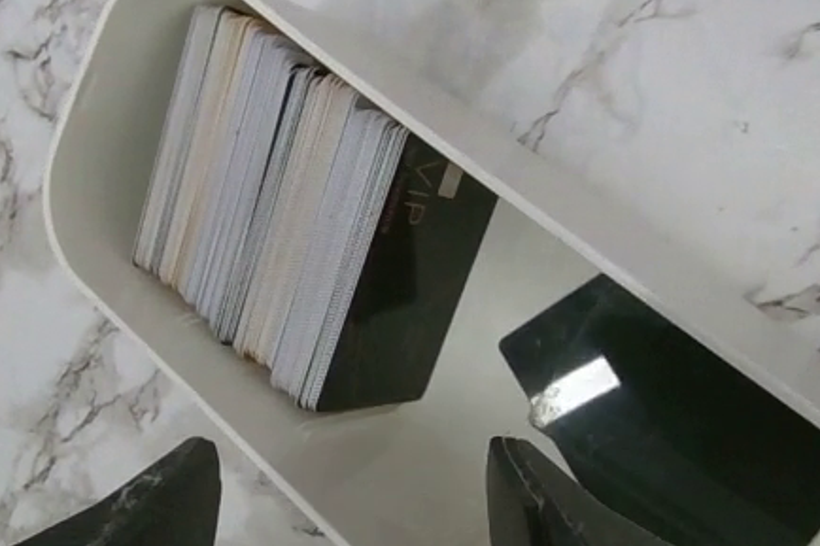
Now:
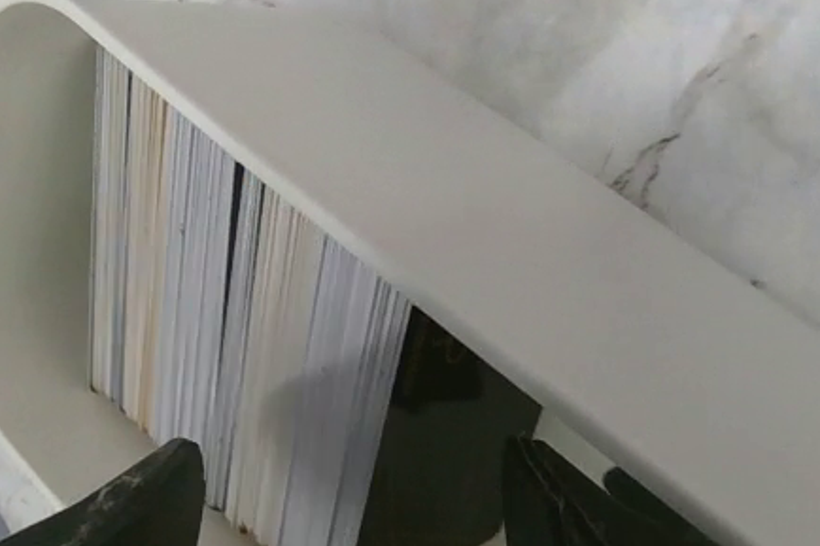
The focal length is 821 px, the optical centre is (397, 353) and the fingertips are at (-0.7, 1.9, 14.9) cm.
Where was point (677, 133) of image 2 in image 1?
[557, 109]
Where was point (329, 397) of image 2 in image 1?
[329, 243]
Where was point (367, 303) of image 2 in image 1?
[366, 171]
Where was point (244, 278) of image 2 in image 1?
[280, 160]
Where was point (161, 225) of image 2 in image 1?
[221, 127]
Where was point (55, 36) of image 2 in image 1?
out of view
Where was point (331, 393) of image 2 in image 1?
[331, 239]
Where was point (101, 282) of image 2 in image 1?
[160, 173]
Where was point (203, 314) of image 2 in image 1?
[241, 190]
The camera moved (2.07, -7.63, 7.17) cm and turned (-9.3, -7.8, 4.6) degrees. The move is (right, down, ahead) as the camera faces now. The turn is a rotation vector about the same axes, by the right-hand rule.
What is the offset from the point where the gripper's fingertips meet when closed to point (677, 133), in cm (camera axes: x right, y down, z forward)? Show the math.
Same point in image 1: (557, 109)
Lens distortion: small
Without the rotation = (557, 109) rotated by (9.3, 7.8, -4.6) degrees = (664, -76)
Disparity in y = -76 - 133 = -209 px
Pixels from centre = -76 - 353 = -429 px
Depth = (focal length * move down - pixels from centre * move ahead) / disparity = (821 * (-7.63) - (-429) * 7.17) / (-209) = (-6264.23 - (-3075.93)) / (-209) = -3188.3 / (-209) = 15.3 cm
Right of the camera = (x - centre x) * depth / focal length = (677 - 397) * 15.3 / 821 = 5.2 cm
Down from the camera = (y - centre y) * depth / focal length = (133 - 353) * 15.3 / 821 = -4.1 cm
From the fingertips = (right, down, depth) - fingertips = (5.2, -4.1, 15.3) - (-0.7, 1.9, 14.9) = (5.9, -6.0, 0.4) cm
Between the fingers? no
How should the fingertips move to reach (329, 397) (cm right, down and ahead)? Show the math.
Same point in image 1: (329, 243)
Lens distortion: small
Without the rotation = (329, 243) rotated by (9.3, 7.8, -4.6) degrees = (426, 105)
Disparity in y = 105 - 397 = -292 px
Pixels from centre = 105 - 353 = -248 px
Depth = (focal length * move down - pixels from centre * move ahead) / disparity = (821 * (-7.63) - (-248) * 7.17) / (-292) = (-6264.23 - (-1778.16)) / (-292) = -4486.07 / (-292) = 15.4 cm
Right of the camera = (x - centre x) * depth / focal length = (329 - 397) * 15.4 / 821 = -1.3 cm
Down from the camera = (y - centre y) * depth / focal length = (397 - 353) * 15.4 / 821 = 0.8 cm
From the fingertips = (right, down, depth) - fingertips = (-1.3, 0.8, 15.4) - (-0.7, 1.9, 14.9) = (-0.6, -1.1, 0.5) cm
Between the fingers? maybe
